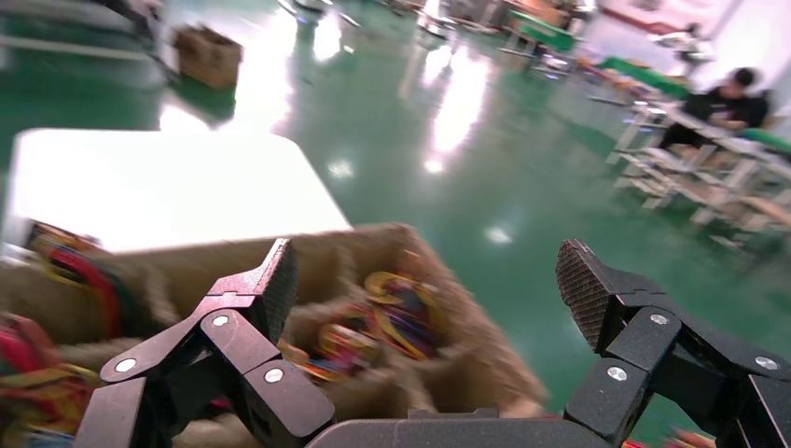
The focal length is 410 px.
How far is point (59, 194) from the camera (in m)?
0.686
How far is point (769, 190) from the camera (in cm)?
339.6
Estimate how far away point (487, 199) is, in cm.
274.8
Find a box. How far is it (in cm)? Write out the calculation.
Position in the image: (210, 53)
Edge pixels: (173, 42), (238, 70)
Apparent size = sqrt((238 - 173)^2 + (70 - 42)^2) = 71 px
Actual size ≈ 47.4 cm
Distance from the camera = focal length * actual size / apparent size = 410 * 47.4 / 71 = 273.7 cm
